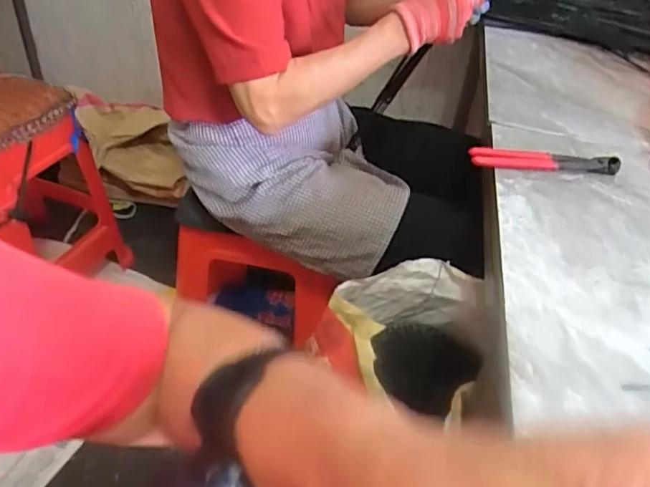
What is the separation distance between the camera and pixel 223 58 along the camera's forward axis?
2.602ft

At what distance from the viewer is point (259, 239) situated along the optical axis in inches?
38.22

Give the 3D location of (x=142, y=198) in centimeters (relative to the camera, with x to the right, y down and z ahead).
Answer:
(-58.6, -14.4, 184.1)

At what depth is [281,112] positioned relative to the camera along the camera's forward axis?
786 millimetres

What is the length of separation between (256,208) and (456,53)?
77.5cm

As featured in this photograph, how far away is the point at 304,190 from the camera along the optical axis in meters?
0.92

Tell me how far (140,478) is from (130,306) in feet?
3.48

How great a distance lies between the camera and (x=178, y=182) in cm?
175.3

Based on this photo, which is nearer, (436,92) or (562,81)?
(562,81)

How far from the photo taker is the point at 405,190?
36.45 inches

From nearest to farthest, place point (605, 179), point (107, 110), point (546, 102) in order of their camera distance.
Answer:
point (605, 179), point (546, 102), point (107, 110)

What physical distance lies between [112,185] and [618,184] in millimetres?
1544

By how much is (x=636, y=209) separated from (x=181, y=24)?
26.81 inches

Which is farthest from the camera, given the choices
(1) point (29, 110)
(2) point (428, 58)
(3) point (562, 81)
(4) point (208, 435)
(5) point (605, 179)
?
(2) point (428, 58)

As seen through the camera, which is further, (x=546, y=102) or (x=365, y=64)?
(x=546, y=102)

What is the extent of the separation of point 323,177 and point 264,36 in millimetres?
251

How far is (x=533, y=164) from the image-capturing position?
75.8 centimetres

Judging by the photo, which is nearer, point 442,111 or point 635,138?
point 635,138

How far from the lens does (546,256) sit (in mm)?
629

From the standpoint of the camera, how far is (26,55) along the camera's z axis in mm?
1901

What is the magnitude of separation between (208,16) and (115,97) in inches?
51.75

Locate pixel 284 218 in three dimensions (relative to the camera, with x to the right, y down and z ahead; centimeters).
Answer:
(-6.4, -4.0, 91.3)

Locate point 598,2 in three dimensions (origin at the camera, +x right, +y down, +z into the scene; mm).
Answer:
(573, -505, 1180)
